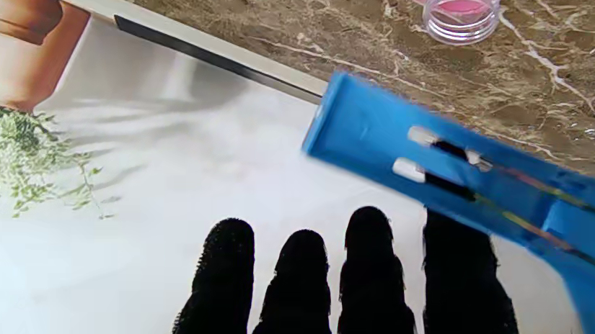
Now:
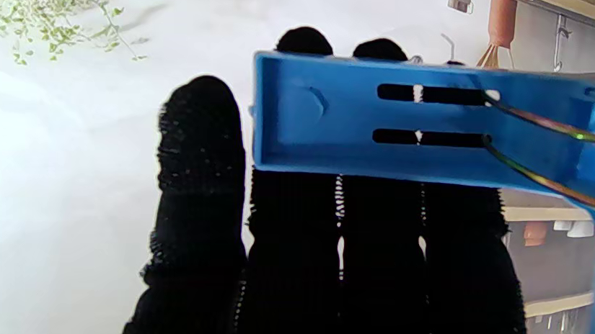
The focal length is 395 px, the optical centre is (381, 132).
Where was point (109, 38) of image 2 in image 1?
[81, 196]
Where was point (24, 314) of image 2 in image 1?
out of view
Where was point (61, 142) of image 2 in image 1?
out of view
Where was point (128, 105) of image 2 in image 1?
[81, 266]
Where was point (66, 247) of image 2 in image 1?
out of view
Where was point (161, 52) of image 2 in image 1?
[130, 211]
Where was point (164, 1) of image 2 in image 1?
[144, 162]
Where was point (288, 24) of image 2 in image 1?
[262, 185]
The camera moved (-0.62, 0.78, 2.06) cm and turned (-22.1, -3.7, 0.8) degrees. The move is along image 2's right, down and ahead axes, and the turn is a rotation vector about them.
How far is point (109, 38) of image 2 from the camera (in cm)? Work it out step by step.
In image 1: (81, 196)
Lens distortion: small
Without the rotation = (81, 196) rotated by (22.1, 3.7, -0.8) degrees = (116, 46)
Disparity in y = 46 - 38 = 8 px, too small to triangulate
Depth by eye ≈ 48.2 cm
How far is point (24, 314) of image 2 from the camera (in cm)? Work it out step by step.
In image 1: out of view, so can't triangulate
Depth by eye ≈ 45.2 cm
